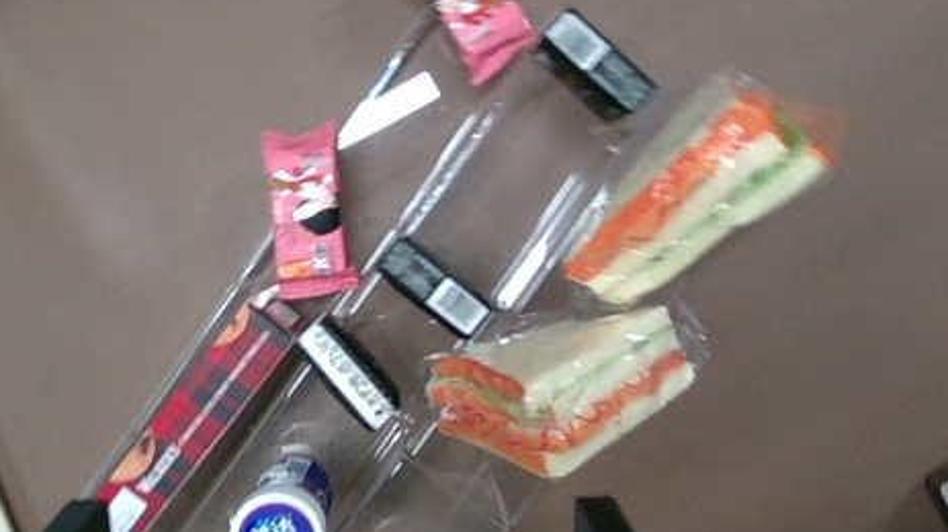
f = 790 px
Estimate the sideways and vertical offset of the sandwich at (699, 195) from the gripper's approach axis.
Right 6.2 inches / up 1.6 inches.
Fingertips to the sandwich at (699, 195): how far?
Around 11.6 inches.
